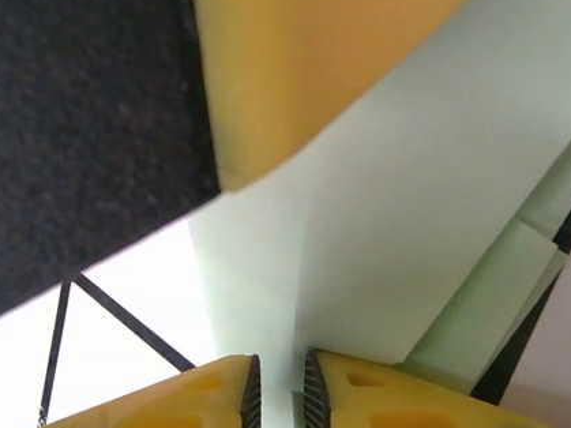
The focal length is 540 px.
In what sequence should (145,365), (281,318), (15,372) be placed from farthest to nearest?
1. (15,372)
2. (145,365)
3. (281,318)

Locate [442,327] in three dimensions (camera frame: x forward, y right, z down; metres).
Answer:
(0.082, 0.024, 0.017)

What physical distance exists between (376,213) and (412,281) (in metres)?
0.01

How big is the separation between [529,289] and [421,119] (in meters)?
0.03

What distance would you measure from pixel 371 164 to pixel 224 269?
1.51 inches

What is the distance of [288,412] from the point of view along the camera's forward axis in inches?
3.99

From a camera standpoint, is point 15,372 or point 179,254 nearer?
point 179,254

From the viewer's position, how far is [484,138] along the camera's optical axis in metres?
0.08

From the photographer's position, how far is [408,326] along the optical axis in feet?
0.28

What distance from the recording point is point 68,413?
0.15 m

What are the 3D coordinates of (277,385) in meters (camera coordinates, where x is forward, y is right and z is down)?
(0.102, -0.002, 0.032)

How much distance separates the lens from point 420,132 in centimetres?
8.3

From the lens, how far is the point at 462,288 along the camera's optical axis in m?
0.08

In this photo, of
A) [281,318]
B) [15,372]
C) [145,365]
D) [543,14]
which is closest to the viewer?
[543,14]

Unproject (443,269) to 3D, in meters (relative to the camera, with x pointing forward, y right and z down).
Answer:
(0.080, 0.023, 0.008)

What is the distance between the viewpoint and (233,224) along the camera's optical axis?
0.341 feet

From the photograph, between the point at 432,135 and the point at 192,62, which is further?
the point at 432,135

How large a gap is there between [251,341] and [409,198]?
0.04m

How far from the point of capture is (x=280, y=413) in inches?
4.04

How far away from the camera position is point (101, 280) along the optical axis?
132 mm

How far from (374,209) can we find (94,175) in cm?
6.0

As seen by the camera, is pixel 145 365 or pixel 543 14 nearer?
pixel 543 14
